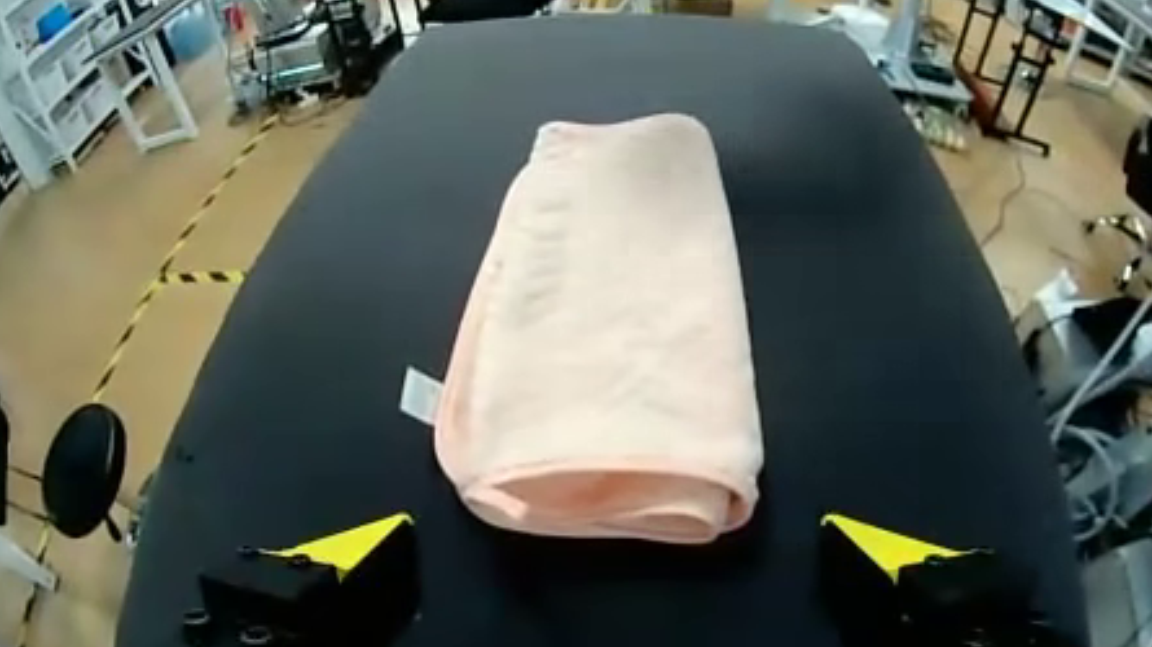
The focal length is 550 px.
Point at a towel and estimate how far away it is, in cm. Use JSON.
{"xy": [596, 407], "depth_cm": 29.1}
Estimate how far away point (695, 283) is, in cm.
35.9
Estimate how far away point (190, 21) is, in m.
2.695
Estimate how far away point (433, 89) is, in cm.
62.6
